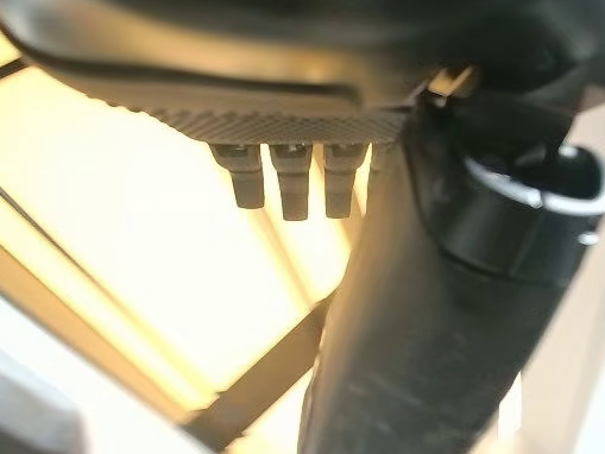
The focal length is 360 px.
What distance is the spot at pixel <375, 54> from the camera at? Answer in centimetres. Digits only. 4.8
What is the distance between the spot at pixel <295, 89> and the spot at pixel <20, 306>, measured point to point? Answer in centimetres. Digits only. 47.0
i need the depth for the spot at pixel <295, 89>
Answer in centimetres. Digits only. 5.6
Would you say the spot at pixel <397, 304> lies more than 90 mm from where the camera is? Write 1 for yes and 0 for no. 0
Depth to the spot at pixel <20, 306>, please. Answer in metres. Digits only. 0.407
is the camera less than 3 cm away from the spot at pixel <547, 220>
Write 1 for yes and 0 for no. 0
